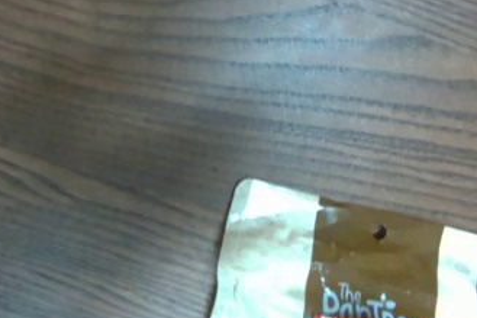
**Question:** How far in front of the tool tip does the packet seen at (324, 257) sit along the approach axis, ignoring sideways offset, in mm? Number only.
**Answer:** 112

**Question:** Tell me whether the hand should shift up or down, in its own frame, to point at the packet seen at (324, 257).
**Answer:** down

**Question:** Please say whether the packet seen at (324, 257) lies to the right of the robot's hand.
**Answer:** Yes.

